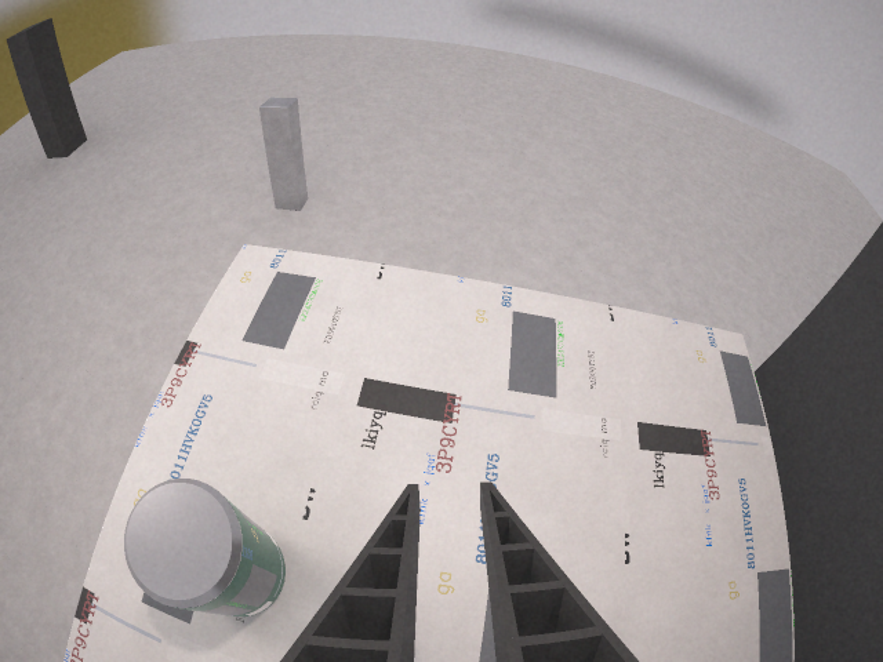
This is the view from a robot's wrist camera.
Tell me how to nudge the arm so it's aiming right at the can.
12.6 cm to the left and 5.2 cm down

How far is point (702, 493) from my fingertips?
about 30.7 cm

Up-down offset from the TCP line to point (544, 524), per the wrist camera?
12.4 cm down

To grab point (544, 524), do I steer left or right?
right

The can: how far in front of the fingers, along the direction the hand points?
about 0.7 cm

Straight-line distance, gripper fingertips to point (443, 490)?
about 17.7 cm

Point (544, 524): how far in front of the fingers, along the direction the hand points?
about 12.6 cm

